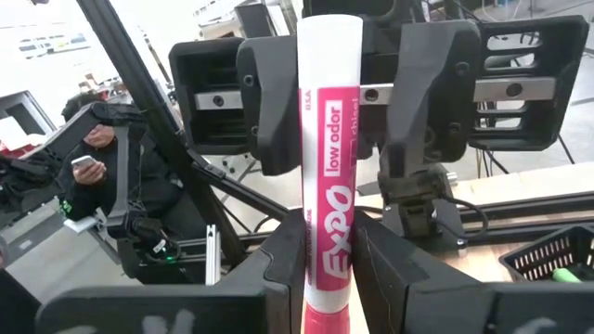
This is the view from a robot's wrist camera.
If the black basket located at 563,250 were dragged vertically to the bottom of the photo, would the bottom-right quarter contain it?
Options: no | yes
yes
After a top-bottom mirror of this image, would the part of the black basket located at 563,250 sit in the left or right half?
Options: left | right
right
